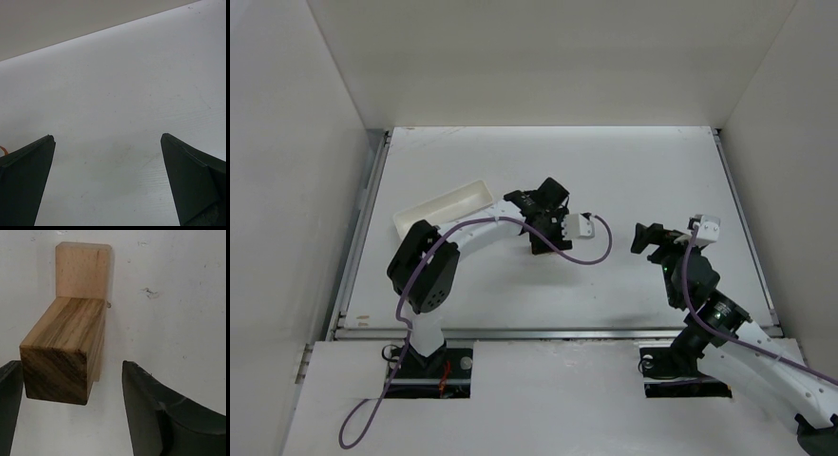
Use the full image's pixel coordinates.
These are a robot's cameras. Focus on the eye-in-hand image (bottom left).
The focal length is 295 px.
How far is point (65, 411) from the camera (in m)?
0.238
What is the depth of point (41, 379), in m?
0.129
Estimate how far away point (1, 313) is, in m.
0.206
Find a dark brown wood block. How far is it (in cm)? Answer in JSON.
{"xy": [57, 369], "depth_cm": 12.6}
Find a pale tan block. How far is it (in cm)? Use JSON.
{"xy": [82, 270], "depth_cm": 16.6}
